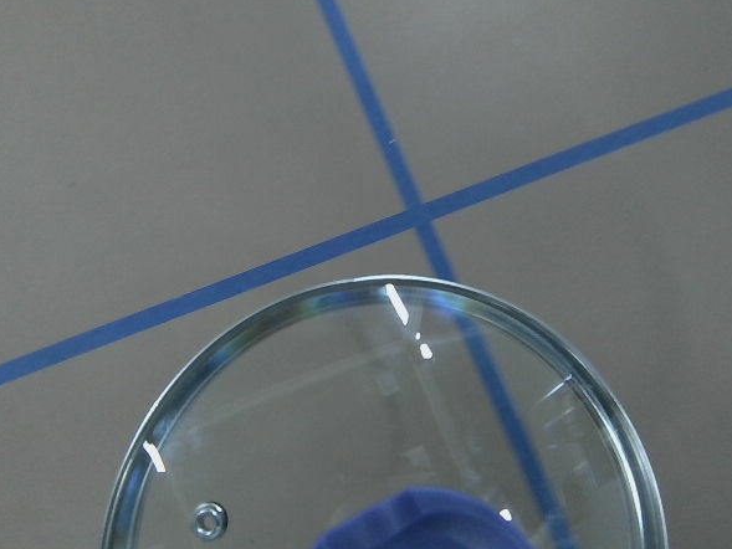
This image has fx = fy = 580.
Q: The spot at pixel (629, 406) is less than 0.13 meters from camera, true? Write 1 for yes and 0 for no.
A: 0
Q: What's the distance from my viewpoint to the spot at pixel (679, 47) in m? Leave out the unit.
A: 0.317
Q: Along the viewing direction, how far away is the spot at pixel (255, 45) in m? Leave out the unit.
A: 0.318
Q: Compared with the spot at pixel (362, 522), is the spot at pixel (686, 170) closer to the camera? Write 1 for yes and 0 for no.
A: 0
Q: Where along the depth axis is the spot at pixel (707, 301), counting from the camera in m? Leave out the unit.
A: 0.297
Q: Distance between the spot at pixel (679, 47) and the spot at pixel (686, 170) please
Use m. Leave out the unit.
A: 0.071
